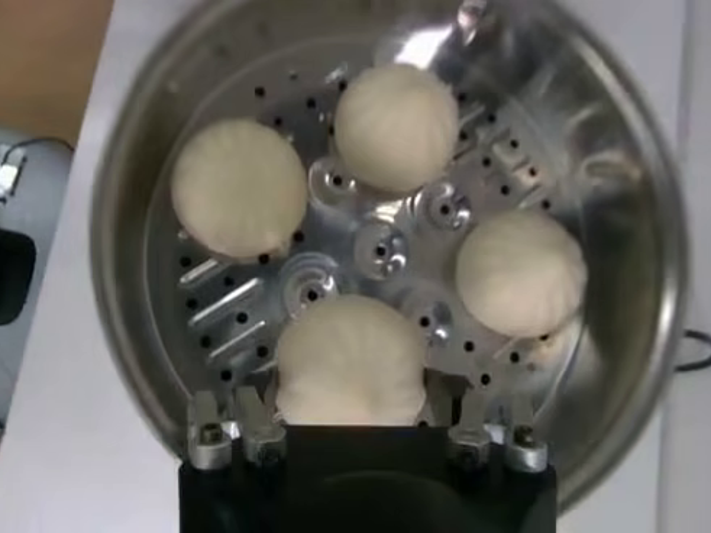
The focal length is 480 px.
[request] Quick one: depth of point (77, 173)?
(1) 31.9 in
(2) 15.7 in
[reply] (2)
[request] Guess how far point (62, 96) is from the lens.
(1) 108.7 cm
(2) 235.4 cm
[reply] (1)
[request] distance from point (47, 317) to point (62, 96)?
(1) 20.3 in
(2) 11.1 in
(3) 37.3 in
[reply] (3)
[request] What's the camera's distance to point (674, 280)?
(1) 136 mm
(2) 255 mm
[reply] (2)
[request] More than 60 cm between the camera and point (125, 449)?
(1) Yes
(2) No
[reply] (2)
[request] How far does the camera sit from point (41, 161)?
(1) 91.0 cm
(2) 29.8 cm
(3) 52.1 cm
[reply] (1)
